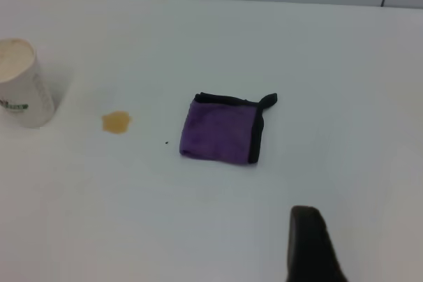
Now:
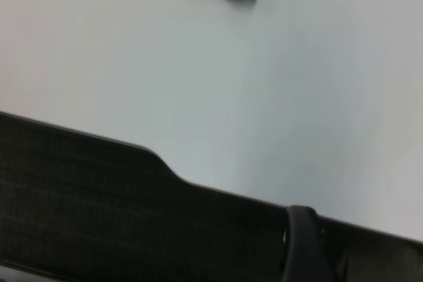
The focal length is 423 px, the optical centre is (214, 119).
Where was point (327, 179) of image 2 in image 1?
out of view
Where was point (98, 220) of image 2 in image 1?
out of view
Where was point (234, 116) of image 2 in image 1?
out of view
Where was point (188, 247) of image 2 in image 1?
out of view
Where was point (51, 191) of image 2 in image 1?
out of view
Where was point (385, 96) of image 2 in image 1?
[404, 253]
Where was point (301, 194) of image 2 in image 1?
out of view
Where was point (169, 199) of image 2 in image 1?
out of view
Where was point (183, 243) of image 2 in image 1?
out of view
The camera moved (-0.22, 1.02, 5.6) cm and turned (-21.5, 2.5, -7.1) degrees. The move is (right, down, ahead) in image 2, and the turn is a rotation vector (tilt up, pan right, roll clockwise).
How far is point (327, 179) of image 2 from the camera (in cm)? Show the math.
In image 1: out of view, so can't triangulate
Depth by eye ~ 45.3 cm
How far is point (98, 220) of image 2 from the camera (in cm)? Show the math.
In image 1: out of view, so can't triangulate
Depth by eye ~ 143.2 cm
